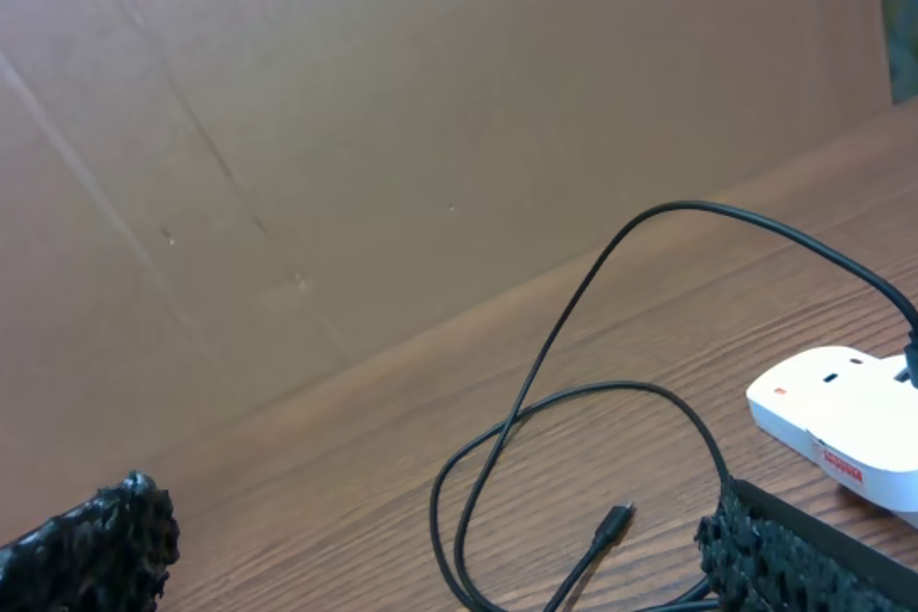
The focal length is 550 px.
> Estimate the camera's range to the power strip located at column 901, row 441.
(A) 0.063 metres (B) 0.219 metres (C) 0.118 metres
(B) 0.219 metres
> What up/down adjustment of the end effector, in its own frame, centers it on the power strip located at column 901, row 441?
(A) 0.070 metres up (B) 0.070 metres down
(B) 0.070 metres down
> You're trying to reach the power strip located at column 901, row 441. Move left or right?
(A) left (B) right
(B) right
